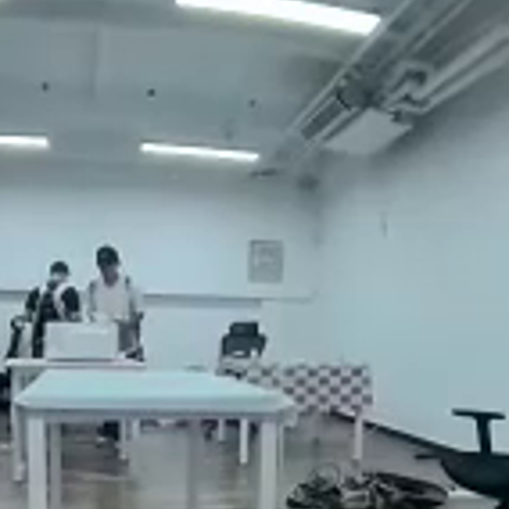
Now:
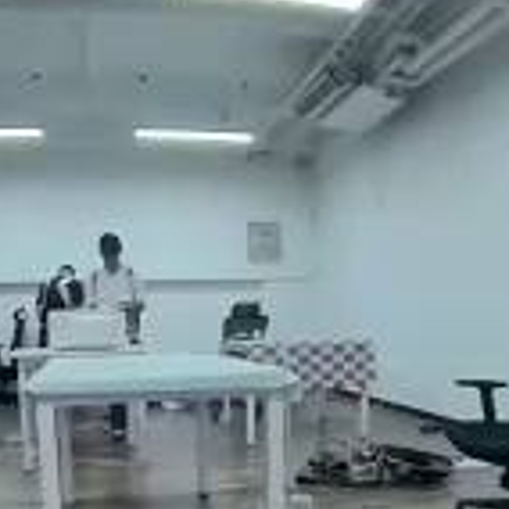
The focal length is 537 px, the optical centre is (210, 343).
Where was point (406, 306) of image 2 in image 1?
[405, 331]
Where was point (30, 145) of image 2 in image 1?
[35, 153]
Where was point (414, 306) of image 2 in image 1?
[412, 332]
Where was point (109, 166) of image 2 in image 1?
[113, 178]
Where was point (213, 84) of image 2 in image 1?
[221, 101]
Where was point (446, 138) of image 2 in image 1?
[451, 165]
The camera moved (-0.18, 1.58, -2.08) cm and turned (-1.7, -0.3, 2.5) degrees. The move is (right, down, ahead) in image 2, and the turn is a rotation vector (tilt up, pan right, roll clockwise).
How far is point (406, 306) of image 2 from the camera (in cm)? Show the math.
Same point in image 1: (405, 331)
Lens distortion: too large to triangulate
Depth by eye ~ 490.4 cm
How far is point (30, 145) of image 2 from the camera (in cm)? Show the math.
Same point in image 1: (35, 153)
Lens distortion: too large to triangulate
Depth by eye ~ 606.5 cm
